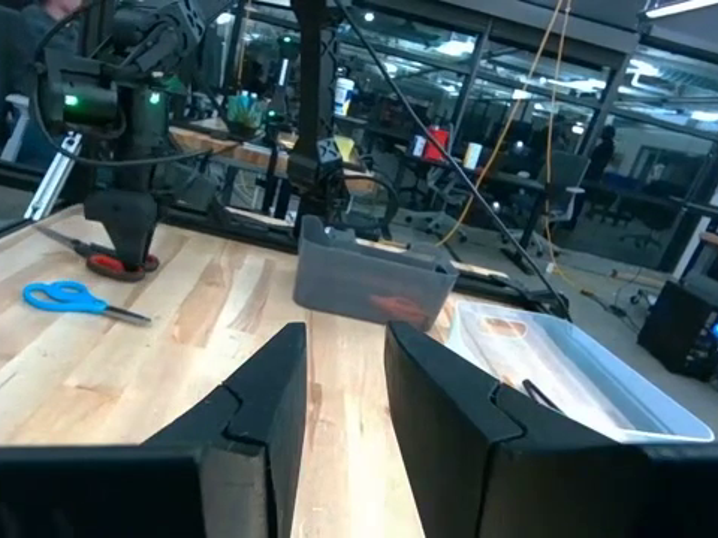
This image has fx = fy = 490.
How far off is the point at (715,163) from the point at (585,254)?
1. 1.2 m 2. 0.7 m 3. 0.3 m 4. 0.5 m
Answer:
1
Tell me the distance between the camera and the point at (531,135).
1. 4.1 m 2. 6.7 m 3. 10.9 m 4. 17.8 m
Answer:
1
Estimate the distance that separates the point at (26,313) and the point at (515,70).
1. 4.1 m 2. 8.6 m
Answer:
1
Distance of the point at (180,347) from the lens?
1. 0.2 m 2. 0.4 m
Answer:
2
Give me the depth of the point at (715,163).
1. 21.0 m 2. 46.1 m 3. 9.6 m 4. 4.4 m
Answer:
4
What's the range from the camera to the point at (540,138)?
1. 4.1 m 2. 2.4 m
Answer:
1
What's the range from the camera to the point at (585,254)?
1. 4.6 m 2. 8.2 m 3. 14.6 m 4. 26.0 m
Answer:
1
